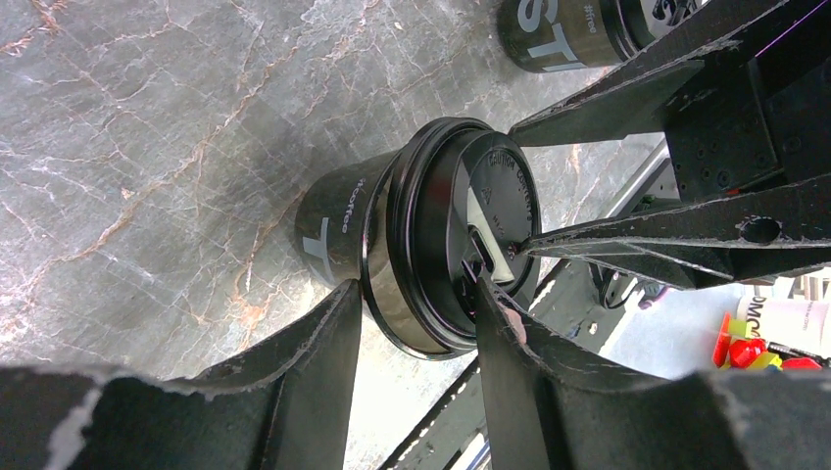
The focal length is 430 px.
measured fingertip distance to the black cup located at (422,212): 1.1 inches.
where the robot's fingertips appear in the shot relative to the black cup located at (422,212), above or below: Below.
